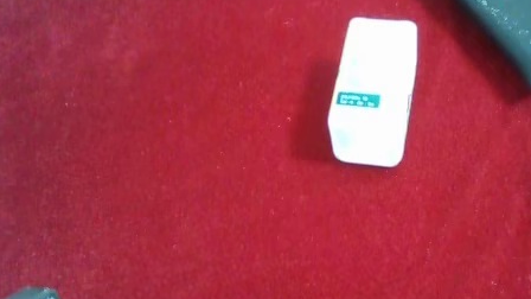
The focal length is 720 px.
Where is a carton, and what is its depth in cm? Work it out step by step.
Location: (372, 91)
Edges: (362, 163), (382, 19)
Span in the image = √((382 - 362)² + (163 - 19)²) = 145 px
True span ≈ 8.7 cm
Depth = focal length × true span / span in the image = 720 × 8.7 / 145 = 43.2 cm
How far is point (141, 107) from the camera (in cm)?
45.7
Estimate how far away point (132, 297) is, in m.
0.387
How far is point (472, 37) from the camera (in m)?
0.474
